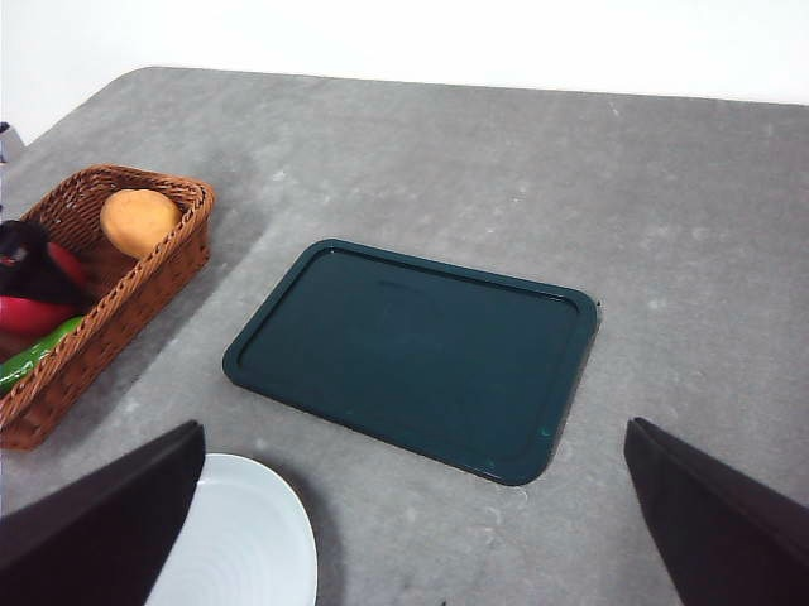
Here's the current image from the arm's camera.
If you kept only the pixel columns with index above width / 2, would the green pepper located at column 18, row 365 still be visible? no
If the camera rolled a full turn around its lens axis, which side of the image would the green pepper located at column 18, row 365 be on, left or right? left
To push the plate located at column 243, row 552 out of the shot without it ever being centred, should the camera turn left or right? right
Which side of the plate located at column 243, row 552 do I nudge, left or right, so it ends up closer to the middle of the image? left
